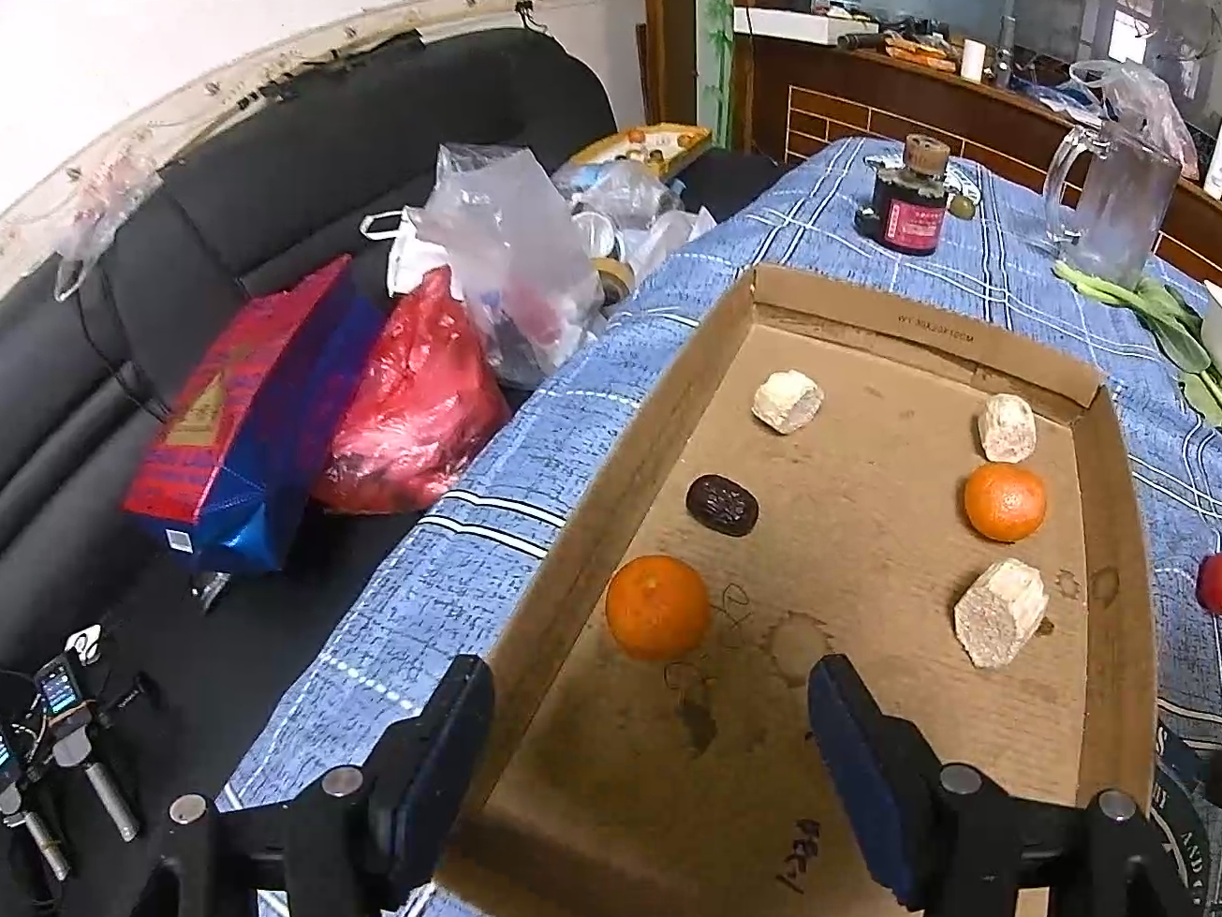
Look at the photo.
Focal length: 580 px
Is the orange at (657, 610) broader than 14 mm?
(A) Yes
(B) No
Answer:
A
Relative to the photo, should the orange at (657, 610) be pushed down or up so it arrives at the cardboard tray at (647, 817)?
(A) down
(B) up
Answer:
A
